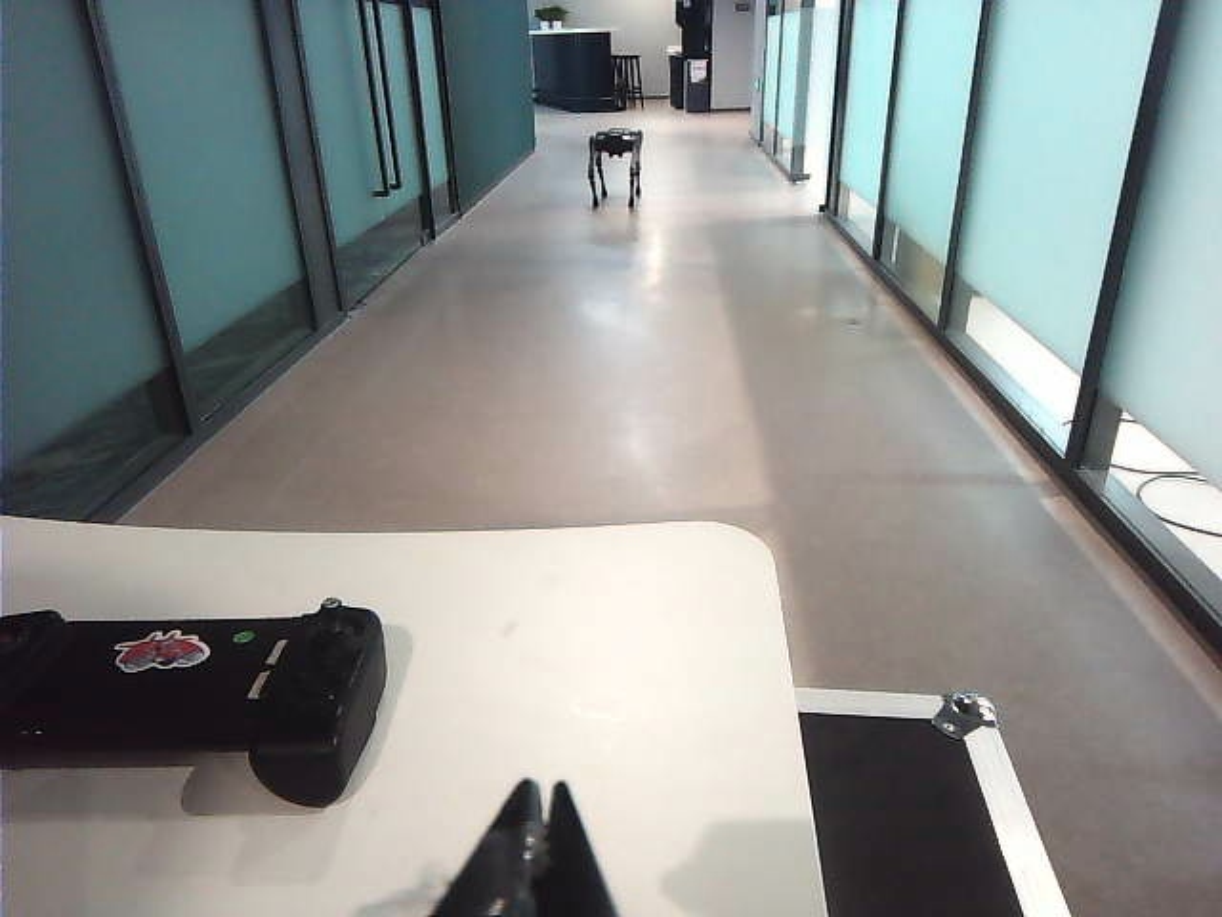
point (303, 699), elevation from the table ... 4 cm
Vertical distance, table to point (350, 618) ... 4 cm
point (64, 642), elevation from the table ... 3 cm
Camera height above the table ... 31 cm
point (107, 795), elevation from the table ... 0 cm
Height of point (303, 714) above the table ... 4 cm
